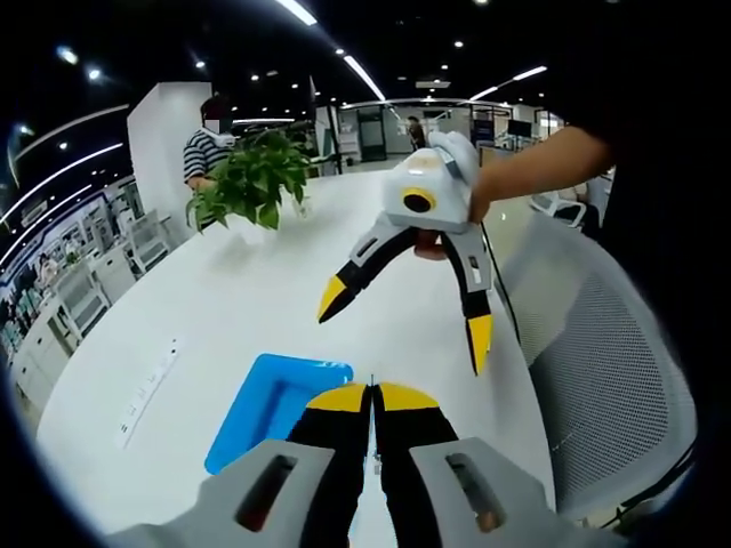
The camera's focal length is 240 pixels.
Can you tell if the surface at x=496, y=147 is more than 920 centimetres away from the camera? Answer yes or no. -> no
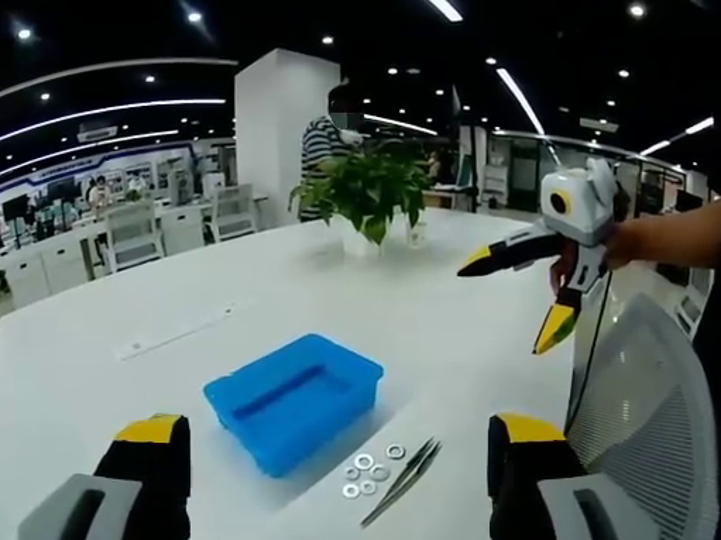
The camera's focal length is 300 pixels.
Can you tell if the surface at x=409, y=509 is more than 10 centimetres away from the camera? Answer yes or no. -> yes
